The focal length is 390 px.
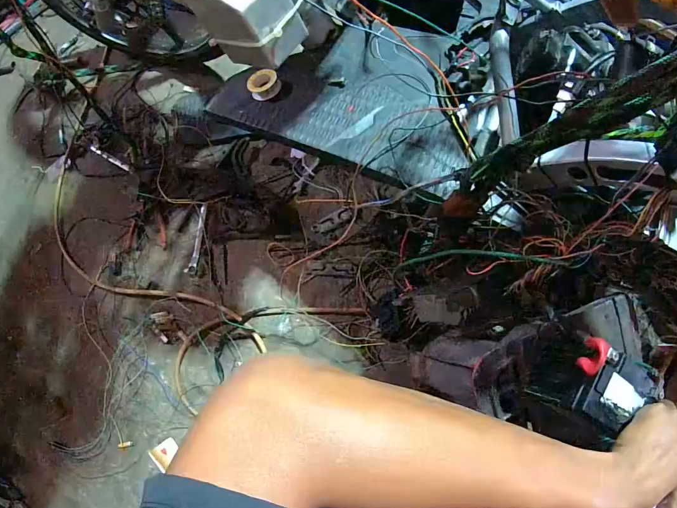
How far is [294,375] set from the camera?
0.19 m

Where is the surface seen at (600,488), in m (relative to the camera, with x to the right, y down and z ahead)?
(0.183, 0.155, 0.184)

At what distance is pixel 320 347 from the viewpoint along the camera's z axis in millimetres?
624

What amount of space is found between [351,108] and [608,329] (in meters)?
0.41

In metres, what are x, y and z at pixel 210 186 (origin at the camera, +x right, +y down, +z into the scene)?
(-0.224, -0.123, 0.653)

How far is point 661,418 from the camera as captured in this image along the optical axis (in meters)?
0.21

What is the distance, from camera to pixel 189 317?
0.62 m

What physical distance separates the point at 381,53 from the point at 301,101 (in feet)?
0.41

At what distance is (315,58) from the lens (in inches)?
18.42

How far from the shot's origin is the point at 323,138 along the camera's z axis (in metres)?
0.43

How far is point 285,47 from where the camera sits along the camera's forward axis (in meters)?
0.28

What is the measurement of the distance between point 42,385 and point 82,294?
0.21 meters

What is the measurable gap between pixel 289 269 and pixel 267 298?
0.06m

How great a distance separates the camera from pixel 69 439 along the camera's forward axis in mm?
551

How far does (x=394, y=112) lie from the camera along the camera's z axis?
418 millimetres

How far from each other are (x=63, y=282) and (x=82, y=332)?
0.11 metres

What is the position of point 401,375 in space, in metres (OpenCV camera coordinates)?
(0.106, 0.203, 0.627)
